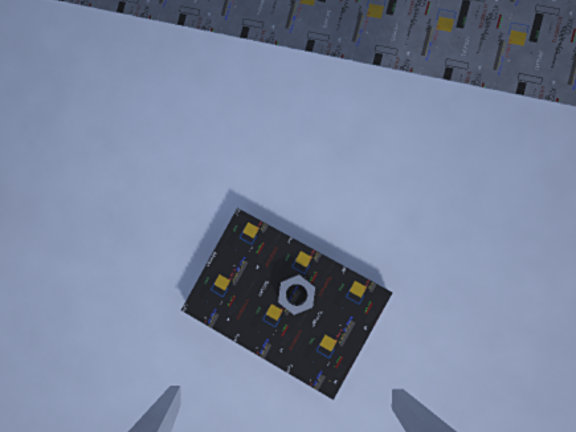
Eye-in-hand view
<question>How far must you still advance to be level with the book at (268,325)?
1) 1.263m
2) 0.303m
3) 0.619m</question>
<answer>2</answer>
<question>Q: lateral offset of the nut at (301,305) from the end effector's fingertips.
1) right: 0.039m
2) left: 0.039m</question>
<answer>1</answer>
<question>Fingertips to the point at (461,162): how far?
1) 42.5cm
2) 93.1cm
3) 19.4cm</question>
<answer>1</answer>
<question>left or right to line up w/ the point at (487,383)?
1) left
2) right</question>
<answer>2</answer>
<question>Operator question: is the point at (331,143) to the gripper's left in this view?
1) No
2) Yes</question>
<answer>1</answer>
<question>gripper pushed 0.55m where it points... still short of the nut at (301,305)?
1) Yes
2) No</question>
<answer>2</answer>
